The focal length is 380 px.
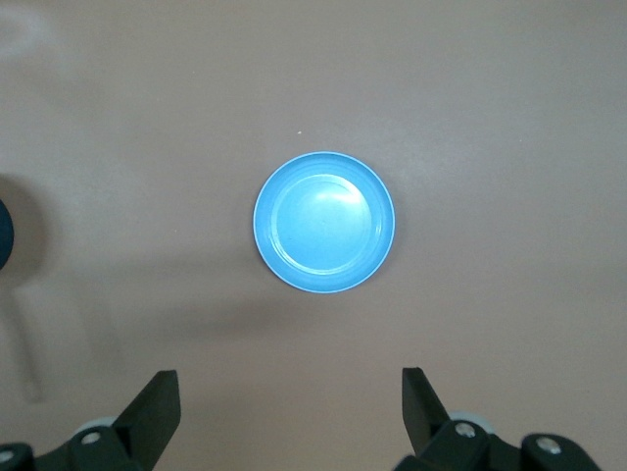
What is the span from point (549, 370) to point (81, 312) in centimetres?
71.0

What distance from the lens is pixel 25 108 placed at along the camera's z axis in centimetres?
54.5

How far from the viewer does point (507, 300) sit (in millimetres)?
554

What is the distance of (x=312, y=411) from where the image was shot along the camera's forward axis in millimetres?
577

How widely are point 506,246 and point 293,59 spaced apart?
40.5 cm

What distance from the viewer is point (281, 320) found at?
565mm

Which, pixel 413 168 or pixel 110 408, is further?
pixel 110 408

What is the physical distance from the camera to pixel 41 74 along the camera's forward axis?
1.771ft

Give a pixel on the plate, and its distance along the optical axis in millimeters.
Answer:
(324,222), 543 millimeters

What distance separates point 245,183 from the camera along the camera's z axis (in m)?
0.55

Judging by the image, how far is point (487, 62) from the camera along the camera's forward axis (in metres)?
0.53

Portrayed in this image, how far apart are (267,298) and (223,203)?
0.15 m

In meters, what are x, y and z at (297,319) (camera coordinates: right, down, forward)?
(-0.028, 0.122, 0.565)

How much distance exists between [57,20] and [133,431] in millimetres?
636

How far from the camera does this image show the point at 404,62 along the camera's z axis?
52.8cm

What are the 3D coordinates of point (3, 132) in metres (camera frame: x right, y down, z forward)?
(-0.457, -0.152, 0.549)

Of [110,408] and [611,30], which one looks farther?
[110,408]
